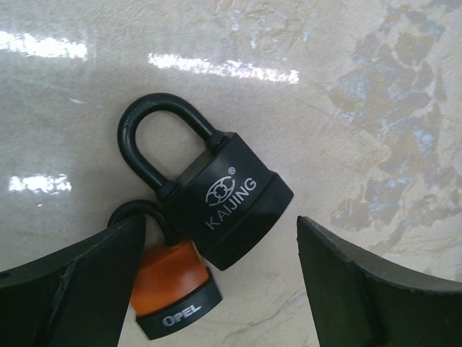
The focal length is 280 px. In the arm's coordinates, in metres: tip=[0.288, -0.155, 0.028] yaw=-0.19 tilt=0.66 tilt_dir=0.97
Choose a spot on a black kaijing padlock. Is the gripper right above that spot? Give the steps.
Black kaijing padlock: pixel (227, 200)
Spot straight below the gripper: (220, 222)
Error right in the picture: about 0.001 m
Error up in the picture: about 0.015 m
Picture right, in the arm's axes = (cos(yaw), sin(yaw)) = (cos(-0.19), sin(-0.19)) = (0.982, -0.189)
Picture up, in the arm's axes = (-sin(yaw), cos(yaw)) = (0.189, 0.982)
Move = error right * picture right + error up * picture up = 0.001 * (0.982, -0.189) + 0.015 * (0.189, 0.982) = (0.004, 0.015) m
New position = tip + move = (0.288, -0.155) + (0.004, 0.015) = (0.292, -0.140) m
Length of the move = sqrt(0.004^2 + 0.015^2) = 0.016 m
Lined up (within 0.02 m)? 0.016 < 0.02, so yes
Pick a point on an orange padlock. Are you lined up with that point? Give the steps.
Orange padlock: pixel (175, 289)
Spot straight below the gripper: (220, 222)
Error right in the picture: about -0.024 m
Error up in the picture: about -0.032 m
Picture right, in the arm's axes = (cos(yaw), sin(yaw)) = (cos(-0.19), sin(-0.19)) = (0.982, -0.189)
Picture up, in the arm's axes = (-sin(yaw), cos(yaw)) = (0.189, 0.982)
Move = error right * picture right + error up * picture up = -0.024 * (0.982, -0.189) + (-0.032) * (0.189, 0.982) = (-0.030, -0.027) m
New position = tip + move = (0.288, -0.155) + (-0.030, -0.027) = (0.258, -0.182) m
Length of the move = sqrt((-0.030)^2 + (-0.027)^2) = 0.040 m
Lined up (within 0.02 m)? 0.040 >= 0.02, so no
